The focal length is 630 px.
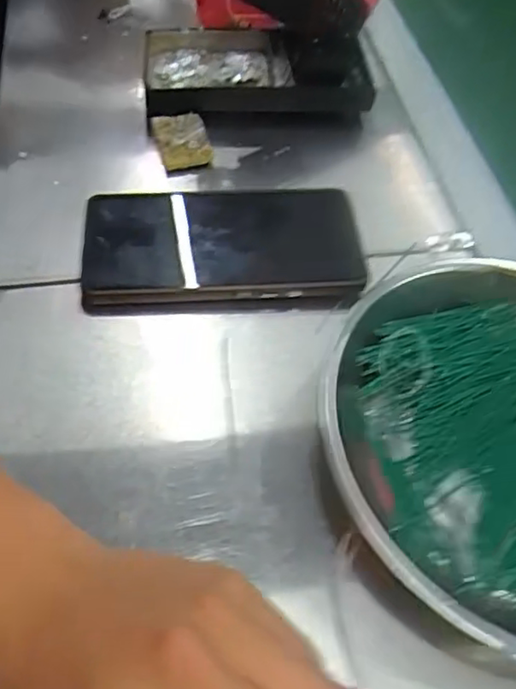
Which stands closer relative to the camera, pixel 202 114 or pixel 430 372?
pixel 430 372

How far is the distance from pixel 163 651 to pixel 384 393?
0.579 feet

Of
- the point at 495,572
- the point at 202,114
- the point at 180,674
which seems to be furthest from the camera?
the point at 202,114

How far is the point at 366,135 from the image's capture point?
0.477m

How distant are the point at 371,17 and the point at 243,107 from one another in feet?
0.552

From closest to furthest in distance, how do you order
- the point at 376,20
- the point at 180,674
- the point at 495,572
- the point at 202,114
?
the point at 180,674 < the point at 495,572 < the point at 202,114 < the point at 376,20

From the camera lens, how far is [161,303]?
360 millimetres

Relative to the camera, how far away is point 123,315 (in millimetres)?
362

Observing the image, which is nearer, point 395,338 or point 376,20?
point 395,338

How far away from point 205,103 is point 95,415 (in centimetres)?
23.9

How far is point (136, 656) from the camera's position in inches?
7.58

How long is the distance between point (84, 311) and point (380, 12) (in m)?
0.370

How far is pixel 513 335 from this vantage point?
34.7cm

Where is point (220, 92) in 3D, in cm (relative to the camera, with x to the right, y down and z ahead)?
(-2.6, -17.7, 43.0)

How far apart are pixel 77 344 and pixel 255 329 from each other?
0.099 metres

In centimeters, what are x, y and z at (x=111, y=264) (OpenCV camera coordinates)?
(-8.4, -4.6, 35.7)

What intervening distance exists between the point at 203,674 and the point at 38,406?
0.168 meters

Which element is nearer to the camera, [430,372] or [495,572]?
[495,572]

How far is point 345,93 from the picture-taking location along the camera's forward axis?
444mm

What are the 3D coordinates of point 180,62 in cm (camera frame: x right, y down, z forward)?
(-5.9, -21.4, 46.0)

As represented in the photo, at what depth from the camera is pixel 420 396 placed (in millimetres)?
328

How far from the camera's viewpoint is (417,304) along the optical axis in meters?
0.351

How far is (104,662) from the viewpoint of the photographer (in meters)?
0.194
